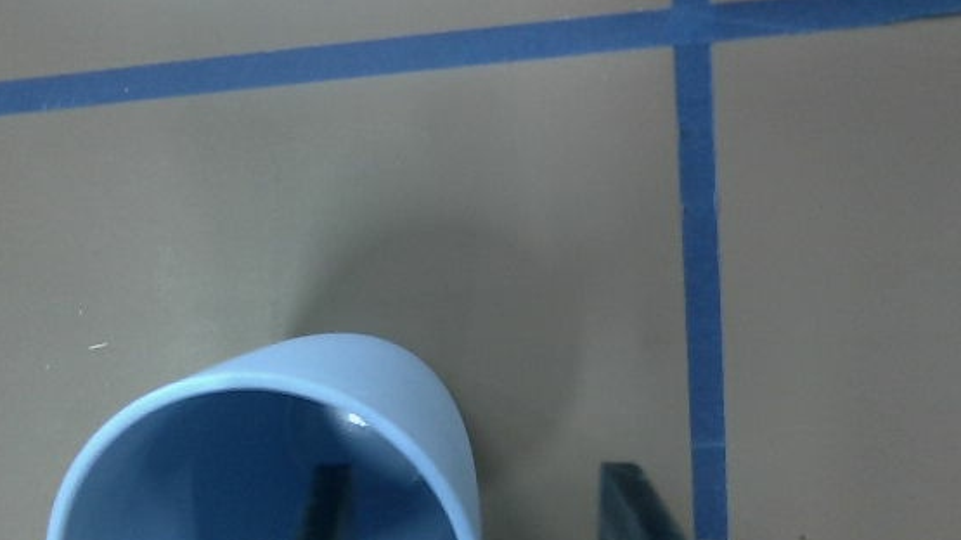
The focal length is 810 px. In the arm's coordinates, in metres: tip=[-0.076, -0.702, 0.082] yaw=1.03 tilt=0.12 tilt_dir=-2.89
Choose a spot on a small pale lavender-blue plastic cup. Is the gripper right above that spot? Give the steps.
Small pale lavender-blue plastic cup: pixel (193, 476)
Going straight down, the gripper lands at: (479, 510)
Offset right in the image ≈ -0.070 m
Offset up in the image ≈ -0.004 m
Image right, in the arm's axes = (cos(yaw), sin(yaw)) = (cos(1.03), sin(1.03)) = (0.515, 0.857)
Image up, in the arm's axes = (-sin(yaw), cos(yaw)) = (-0.857, 0.515)
Move = offset right * image right + offset up * image up = -0.070 * (0.515, 0.857) + (-0.004) * (-0.857, 0.515) = (-0.033, -0.062) m
New position = tip + move = (-0.076, -0.702) + (-0.033, -0.062) = (-0.109, -0.764) m
Length of the move = sqrt((-0.033)^2 + (-0.062)^2) = 0.070 m
Lined up (within 0.02 m)? 0.070 >= 0.02, so no
